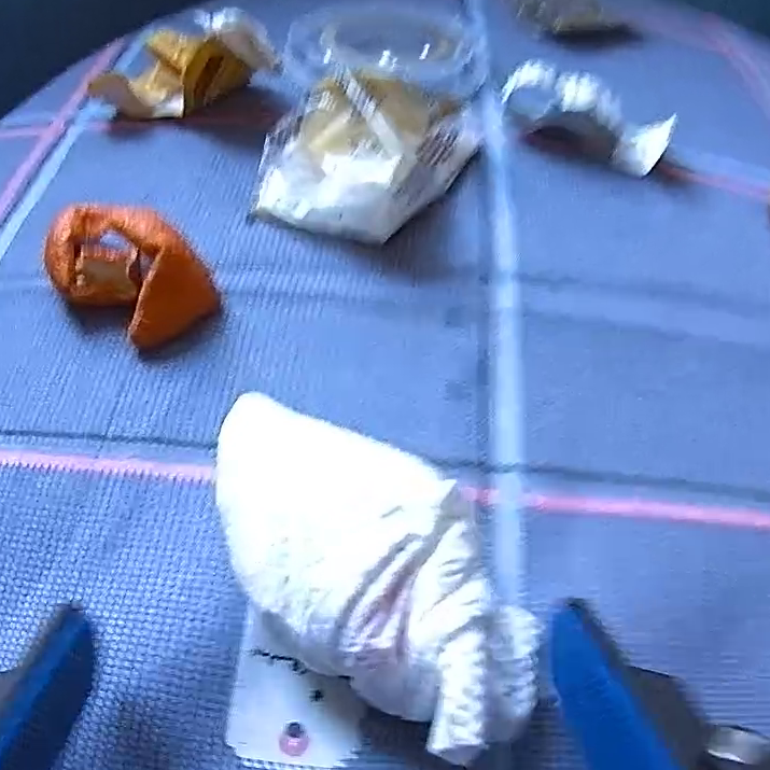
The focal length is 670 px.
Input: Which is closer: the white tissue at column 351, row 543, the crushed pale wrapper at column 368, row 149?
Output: the white tissue
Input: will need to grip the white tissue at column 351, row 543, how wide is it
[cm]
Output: 4.2 cm
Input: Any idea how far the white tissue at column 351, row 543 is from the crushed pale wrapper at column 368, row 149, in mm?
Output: 124 mm
